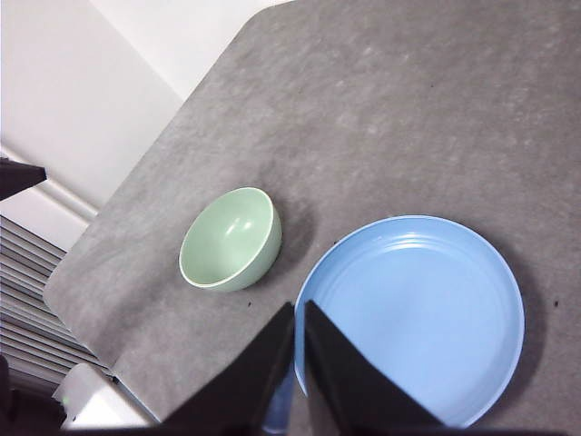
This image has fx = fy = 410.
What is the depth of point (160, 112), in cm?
144.1
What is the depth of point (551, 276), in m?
0.327
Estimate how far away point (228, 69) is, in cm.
87.4
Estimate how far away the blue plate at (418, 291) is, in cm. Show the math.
Real size ≈ 19.3 cm
Opposite edges: (301, 289), (522, 339)
Size in pixels = √((522 − 301)² + (339 − 289)²) = 227 px
Distance = focal length × real size / size in pixels = 410 × 19.3 / 227 = 34.9 cm
